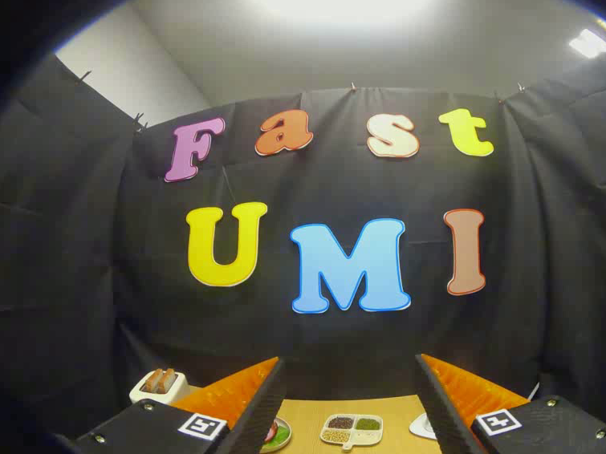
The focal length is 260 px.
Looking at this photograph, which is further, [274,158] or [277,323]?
[274,158]

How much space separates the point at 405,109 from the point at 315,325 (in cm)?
91.3

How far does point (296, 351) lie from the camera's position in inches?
28.73

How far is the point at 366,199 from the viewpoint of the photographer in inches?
30.98

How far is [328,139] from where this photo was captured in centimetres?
84.9

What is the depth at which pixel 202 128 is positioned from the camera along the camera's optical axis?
3.156 ft

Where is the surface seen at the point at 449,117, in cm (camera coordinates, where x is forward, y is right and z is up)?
(79.8, 51.7, 49.6)

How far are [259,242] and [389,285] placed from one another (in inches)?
16.67

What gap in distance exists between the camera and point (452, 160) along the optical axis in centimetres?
76.2

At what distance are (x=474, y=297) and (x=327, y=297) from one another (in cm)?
46.7

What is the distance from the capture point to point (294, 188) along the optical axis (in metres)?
0.833

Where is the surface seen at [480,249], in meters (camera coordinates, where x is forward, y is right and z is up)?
(0.690, 0.553, -0.066)

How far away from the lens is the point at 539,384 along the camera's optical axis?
427mm

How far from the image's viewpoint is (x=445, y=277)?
69.5cm

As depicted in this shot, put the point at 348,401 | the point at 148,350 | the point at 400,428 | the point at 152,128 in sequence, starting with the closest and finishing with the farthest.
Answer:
the point at 400,428 → the point at 348,401 → the point at 148,350 → the point at 152,128

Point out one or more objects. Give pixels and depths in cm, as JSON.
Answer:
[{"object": "white toaster", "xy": [159, 385], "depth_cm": 45.0}, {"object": "white divided dish", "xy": [353, 429], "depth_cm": 46.2}]

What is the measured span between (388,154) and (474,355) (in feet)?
2.720
